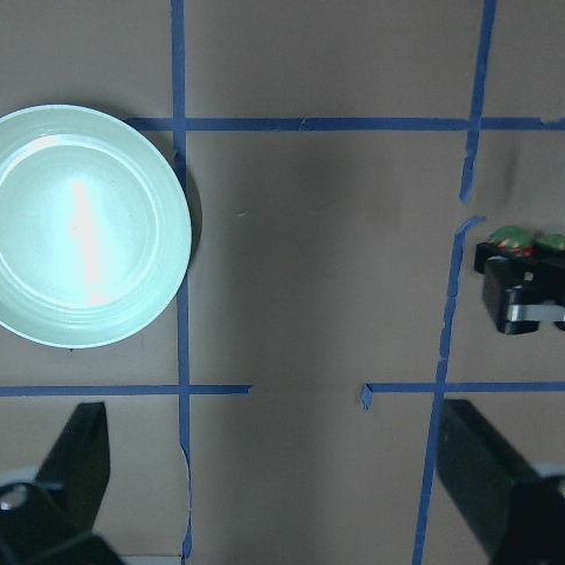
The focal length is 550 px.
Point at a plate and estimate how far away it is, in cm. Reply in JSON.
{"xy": [66, 224], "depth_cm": 45.9}
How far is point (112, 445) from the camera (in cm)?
52.8
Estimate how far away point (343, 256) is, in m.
0.48
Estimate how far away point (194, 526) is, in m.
0.56
